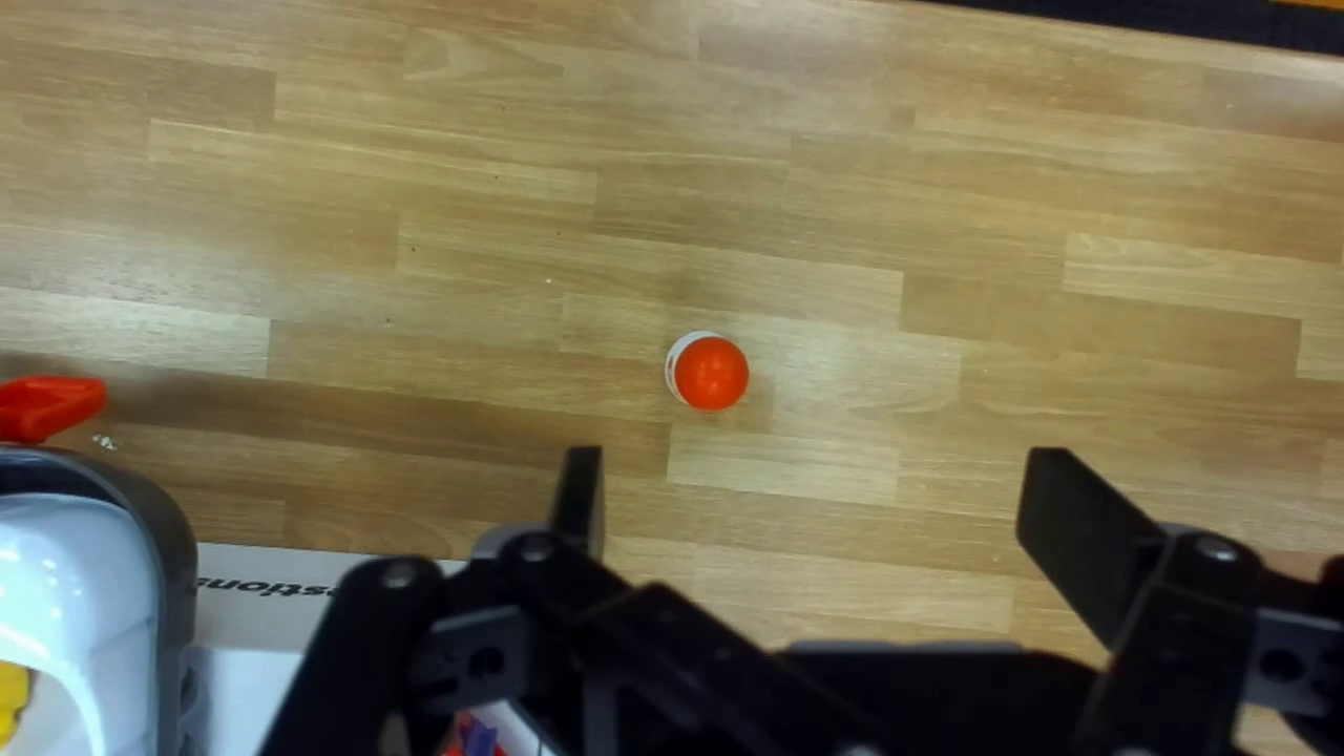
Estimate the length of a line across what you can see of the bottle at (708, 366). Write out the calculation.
True size ≈ 3.0 cm
Edge pixels: (694, 409), (719, 335)
Size in the image = √((719 - 694)² + (409 - 335)²) = 78 px
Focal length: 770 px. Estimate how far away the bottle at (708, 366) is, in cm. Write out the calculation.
Distance = focal length × true size / size in the image = 770 × 3.0 / 78 = 29.6 cm
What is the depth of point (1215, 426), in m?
0.361
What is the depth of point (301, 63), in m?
0.336
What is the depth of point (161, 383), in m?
0.344
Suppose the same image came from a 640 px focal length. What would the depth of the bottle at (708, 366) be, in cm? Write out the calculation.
Distance = focal length × true size / size in the image = 640 × 3.0 / 78 = 24.6 cm
